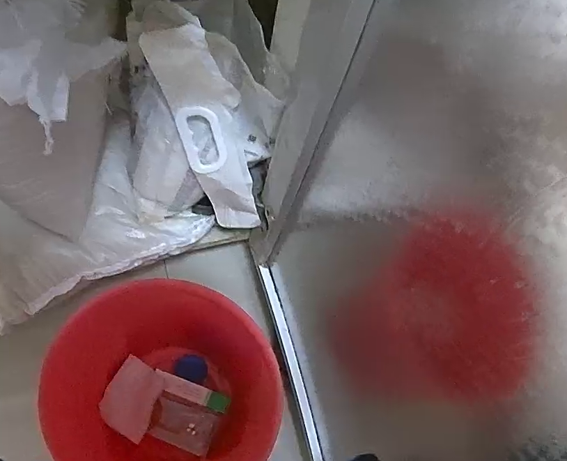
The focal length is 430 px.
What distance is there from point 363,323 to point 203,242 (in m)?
0.28

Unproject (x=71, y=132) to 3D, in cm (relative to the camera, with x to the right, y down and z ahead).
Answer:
(-18.5, -9.9, 34.8)

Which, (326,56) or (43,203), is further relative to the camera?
(43,203)

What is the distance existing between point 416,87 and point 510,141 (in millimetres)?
61

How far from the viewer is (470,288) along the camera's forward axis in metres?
0.18

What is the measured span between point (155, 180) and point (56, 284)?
0.17 meters

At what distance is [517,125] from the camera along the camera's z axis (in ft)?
0.44

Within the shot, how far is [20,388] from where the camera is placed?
496mm

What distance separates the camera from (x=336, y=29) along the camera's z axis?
0.733ft

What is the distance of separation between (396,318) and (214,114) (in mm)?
247

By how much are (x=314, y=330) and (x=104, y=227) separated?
264 millimetres

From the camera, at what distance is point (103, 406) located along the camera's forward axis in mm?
452

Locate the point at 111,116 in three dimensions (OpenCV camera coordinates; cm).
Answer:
(-18.9, -14.1, 45.5)

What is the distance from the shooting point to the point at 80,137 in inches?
14.57

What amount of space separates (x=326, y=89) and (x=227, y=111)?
0.497 ft

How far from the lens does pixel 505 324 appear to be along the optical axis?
0.16 meters

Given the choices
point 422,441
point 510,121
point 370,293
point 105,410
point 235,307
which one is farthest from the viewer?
point 105,410

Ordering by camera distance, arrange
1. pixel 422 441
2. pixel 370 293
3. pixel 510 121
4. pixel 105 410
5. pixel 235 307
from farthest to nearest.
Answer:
pixel 105 410 > pixel 235 307 > pixel 370 293 > pixel 422 441 > pixel 510 121

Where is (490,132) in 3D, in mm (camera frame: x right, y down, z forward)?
(81, -41, 148)

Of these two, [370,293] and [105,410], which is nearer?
[370,293]

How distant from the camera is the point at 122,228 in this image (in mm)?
469

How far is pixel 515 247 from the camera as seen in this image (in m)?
0.15
